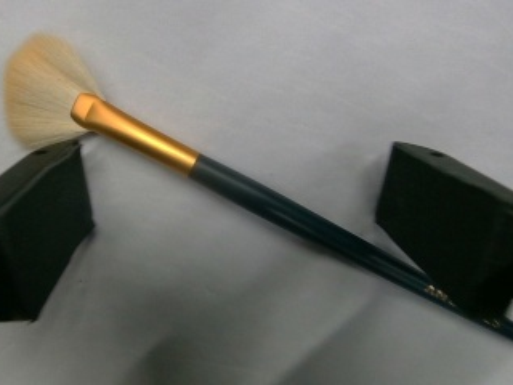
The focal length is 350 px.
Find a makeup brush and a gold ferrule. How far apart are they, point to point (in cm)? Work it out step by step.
Makeup brush: pixel (58, 108), depth ≈ 9.6 cm
Gold ferrule: pixel (98, 116), depth ≈ 9.4 cm
Difference across the image ≈ 1.2 cm
Depth difference = 9.6 - 9.4 = 0.2 cm
Total distance = √(difference across the image² + depth difference²) = √(1.2² + 0.2²) = 1.2 cm
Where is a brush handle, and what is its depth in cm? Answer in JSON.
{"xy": [230, 183], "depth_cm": 9.5}
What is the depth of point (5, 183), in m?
0.068
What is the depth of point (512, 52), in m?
0.101
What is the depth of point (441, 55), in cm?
10.1
